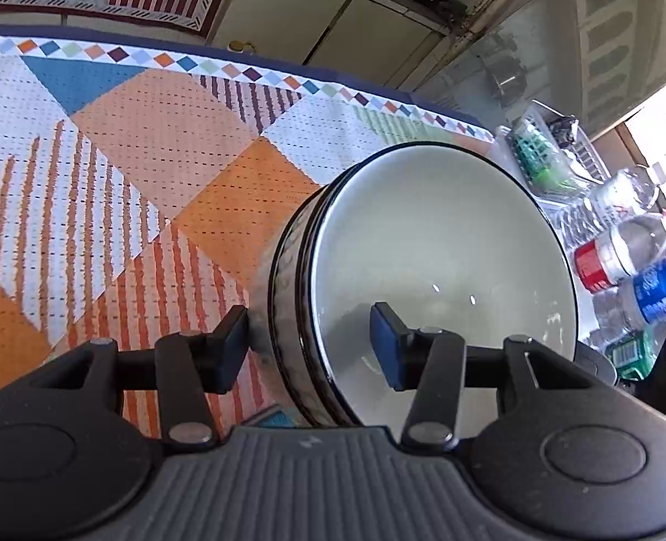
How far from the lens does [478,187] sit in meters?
0.163

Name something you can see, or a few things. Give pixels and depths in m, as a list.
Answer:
- patchwork cloth (84, 189): 0.238 m

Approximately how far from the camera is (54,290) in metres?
0.206

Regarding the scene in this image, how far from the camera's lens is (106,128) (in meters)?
0.262

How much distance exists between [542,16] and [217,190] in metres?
0.937

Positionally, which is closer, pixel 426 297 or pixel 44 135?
pixel 426 297

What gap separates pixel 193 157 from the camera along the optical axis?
0.294 m

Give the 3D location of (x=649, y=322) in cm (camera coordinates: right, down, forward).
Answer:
(34.7, 6.9, 34.6)

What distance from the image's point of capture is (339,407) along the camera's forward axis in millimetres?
106

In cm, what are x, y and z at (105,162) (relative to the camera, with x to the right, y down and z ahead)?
(-16.3, -7.4, 25.2)

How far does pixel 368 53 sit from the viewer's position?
47.87 inches

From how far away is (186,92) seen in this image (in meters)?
0.315

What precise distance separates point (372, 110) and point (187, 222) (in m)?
0.268

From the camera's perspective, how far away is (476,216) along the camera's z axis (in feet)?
0.554

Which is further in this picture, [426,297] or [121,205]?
[121,205]

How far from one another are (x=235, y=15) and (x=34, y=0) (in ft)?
1.928

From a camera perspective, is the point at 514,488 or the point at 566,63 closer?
the point at 514,488

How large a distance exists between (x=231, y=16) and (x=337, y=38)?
34.6cm
